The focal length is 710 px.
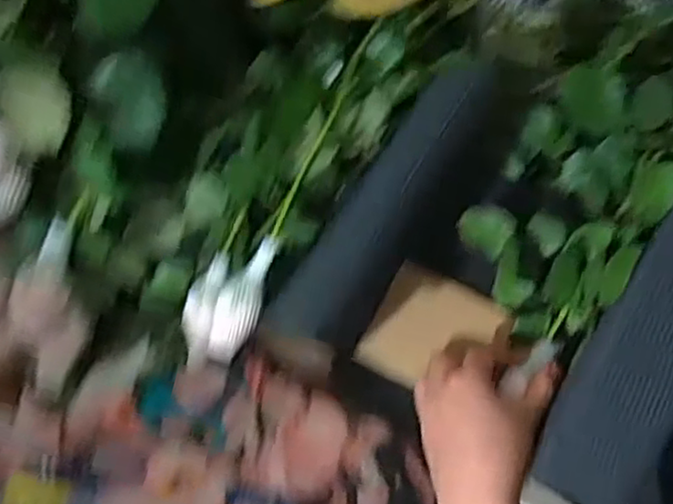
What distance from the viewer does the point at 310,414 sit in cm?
55.5

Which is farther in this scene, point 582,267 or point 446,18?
point 446,18

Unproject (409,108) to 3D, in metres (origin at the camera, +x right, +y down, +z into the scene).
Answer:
(0.061, -0.116, 0.587)

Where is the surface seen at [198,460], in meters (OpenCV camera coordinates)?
(-0.103, 0.159, 0.538)

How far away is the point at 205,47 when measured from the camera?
639 mm

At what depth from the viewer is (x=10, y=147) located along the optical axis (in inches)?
19.59

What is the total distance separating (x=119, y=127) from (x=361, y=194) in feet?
0.613

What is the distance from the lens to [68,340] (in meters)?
0.565

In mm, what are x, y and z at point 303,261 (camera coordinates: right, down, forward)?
(-25, 9, 580)

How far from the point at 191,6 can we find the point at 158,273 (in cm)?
21.8

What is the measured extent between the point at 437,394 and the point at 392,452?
110 millimetres

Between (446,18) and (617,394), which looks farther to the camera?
(446,18)

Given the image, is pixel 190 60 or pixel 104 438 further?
pixel 190 60

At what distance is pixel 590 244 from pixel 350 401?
22.0 cm

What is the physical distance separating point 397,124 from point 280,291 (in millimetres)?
166

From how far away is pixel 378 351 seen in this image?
0.524 m

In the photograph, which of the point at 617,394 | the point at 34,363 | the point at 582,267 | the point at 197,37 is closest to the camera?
the point at 617,394

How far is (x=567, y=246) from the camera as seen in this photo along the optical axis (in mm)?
494

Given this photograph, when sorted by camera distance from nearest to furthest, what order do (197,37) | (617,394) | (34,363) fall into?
(617,394) < (34,363) < (197,37)

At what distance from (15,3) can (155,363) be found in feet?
0.867

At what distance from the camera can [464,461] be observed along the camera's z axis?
0.408 metres

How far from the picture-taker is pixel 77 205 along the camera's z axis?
1.865ft

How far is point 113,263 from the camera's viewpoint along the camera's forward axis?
583 mm
